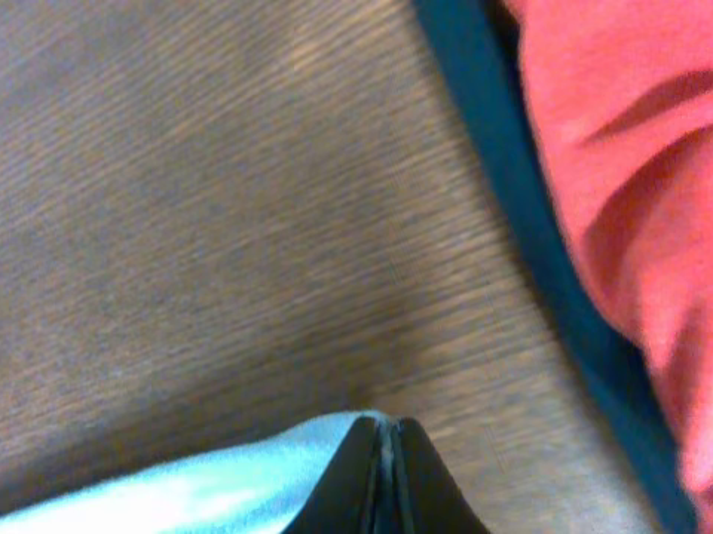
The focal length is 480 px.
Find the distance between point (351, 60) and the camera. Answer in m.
That's 0.132 meters.
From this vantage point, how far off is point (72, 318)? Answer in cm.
It's 16.3 centimeters away.
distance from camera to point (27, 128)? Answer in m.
0.167 meters, roughly.
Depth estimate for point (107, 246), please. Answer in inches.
6.2 inches.
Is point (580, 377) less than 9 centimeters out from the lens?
nope
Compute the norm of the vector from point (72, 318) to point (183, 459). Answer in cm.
About 6.0 centimeters, straight-line.
